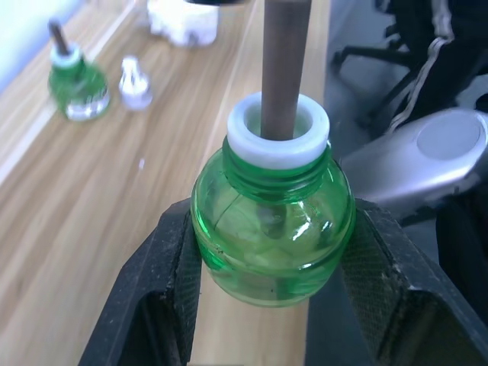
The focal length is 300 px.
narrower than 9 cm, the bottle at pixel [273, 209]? yes
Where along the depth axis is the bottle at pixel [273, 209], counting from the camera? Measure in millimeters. 67 mm
